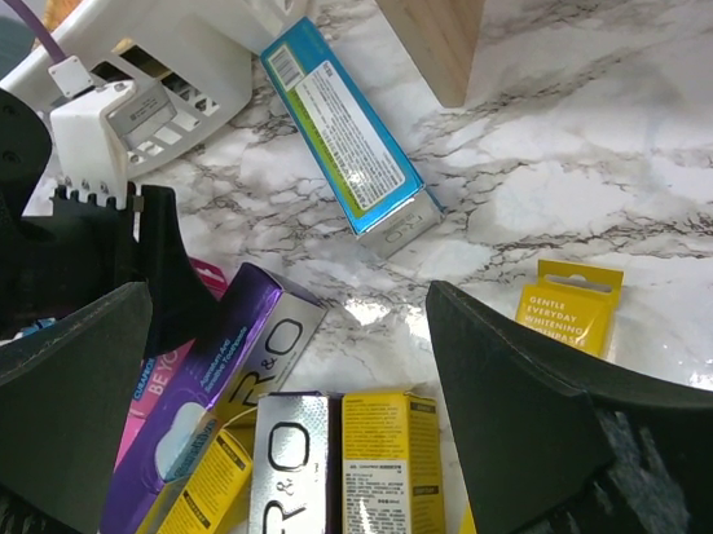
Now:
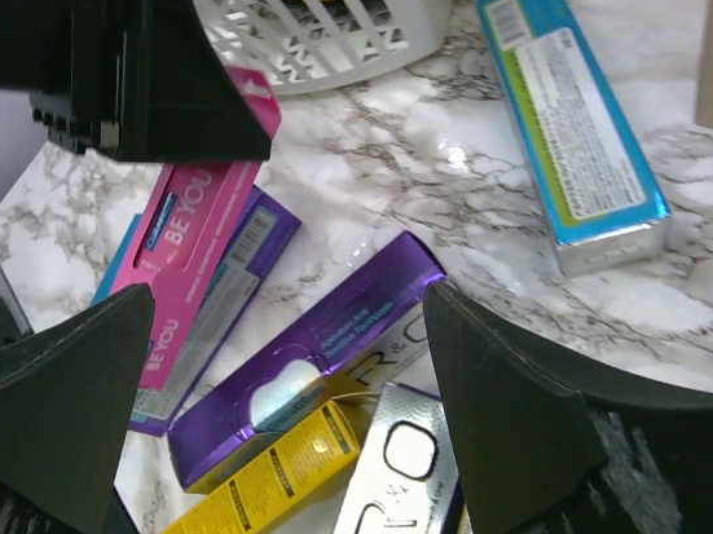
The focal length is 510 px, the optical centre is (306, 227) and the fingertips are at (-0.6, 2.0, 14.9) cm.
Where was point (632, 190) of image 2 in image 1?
[395, 175]
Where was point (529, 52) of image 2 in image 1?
[305, 87]
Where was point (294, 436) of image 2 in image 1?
[199, 472]
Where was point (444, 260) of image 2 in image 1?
[294, 276]
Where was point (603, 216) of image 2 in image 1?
[381, 201]
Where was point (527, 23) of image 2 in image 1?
[299, 64]
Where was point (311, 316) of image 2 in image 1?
[187, 360]
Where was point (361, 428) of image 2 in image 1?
[254, 443]
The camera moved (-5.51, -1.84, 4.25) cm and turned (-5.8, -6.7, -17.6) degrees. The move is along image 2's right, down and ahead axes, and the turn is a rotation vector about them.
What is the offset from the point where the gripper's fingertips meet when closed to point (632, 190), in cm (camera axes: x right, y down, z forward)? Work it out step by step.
In image 1: (395, 175)
Lens distortion: small
With the camera's turn undone = (395, 175) rotated by (5.8, 6.7, 17.6) degrees = (479, 161)
Disparity in x = 479 - 632 = -153 px
Pixels from centre = 479 - 306 = 173 px
Depth = (focal length * move right - pixels from centre * move ahead) / disparity = (510 * (-5.51) - 173 * 4.25) / (-153) = (-2810.1 - 735.25) / (-153) = -3545.35 / (-153) = 23.2 cm
Right of the camera ~ 15.1 cm
Down from the camera ~ -1.7 cm
Offset = (right, down, depth) - fingertips = (15.1, -1.7, 23.2) - (-0.6, 2.0, 14.9) = (15.7, -3.7, 8.3) cm
Between the fingers? no
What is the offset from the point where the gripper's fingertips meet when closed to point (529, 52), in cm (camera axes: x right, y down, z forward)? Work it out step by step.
In image 1: (305, 87)
Lens distortion: small
With the camera's turn undone = (305, 87) rotated by (5.8, 6.7, 17.6) degrees = (418, 44)
Disparity in x = 418 - 529 = -111 px
Pixels from centre = 418 - 306 = 112 px
Depth = (focal length * move right - pixels from centre * move ahead) / disparity = (510 * (-5.51) - 112 * 4.25) / (-111) = (-2810.1 - 476) / (-111) = -3286.1 / (-111) = 29.6 cm
Right of the camera ~ 13.1 cm
Down from the camera ~ -10.3 cm
Offset = (right, down, depth) - fingertips = (13.1, -10.3, 29.6) - (-0.6, 2.0, 14.9) = (13.7, -12.3, 14.7) cm
Between the fingers? no
